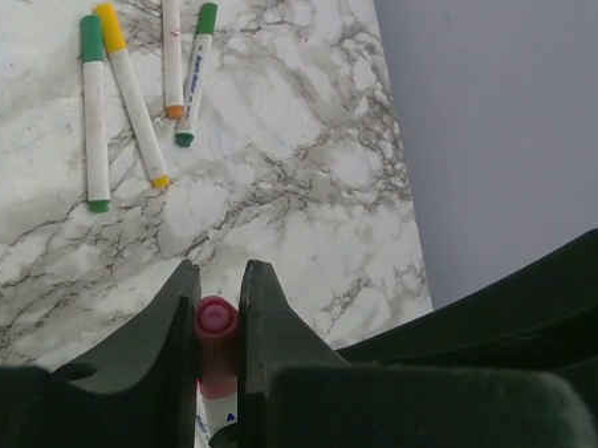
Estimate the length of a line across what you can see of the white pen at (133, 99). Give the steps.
Physical size ≈ 12.3 cm
Edges: (102, 4), (162, 187)
Size in the image = √((162 − 102)² + (187 − 4)²) = 193 px
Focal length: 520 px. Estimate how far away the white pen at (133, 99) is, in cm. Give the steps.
Depth = focal length × physical size / size in the image = 520 × 12.3 / 193 = 33.1 cm
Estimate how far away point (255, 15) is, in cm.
46.6
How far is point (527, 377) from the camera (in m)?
0.034
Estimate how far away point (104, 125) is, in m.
0.316
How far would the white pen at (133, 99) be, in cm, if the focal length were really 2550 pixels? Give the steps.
Depth = focal length × physical size / size in the image = 2550 × 12.3 / 193 = 162.5 cm
